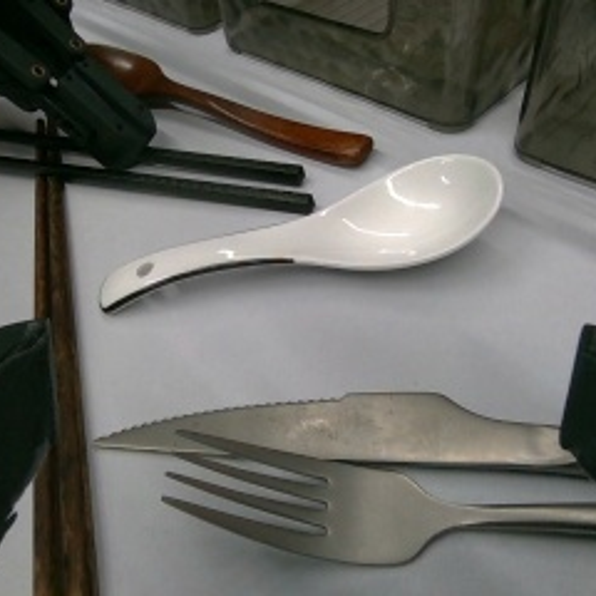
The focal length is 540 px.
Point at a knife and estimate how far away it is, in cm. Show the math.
Position in the image: (361, 428)
Endpoints: (338, 457), (342, 397)
Apparent size = √((342 - 338)² + (457 - 397)²) = 60 px
Physical size ≈ 1.6 cm
Depth = focal length · physical size / apparent size = 540 · 1.6 / 60 = 14.4 cm
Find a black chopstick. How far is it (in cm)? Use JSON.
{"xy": [286, 202], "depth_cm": 20.0}
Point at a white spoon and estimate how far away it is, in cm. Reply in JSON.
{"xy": [418, 212], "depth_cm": 17.5}
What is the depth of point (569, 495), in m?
0.123
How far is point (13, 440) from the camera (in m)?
0.069
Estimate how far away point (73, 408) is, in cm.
15.8
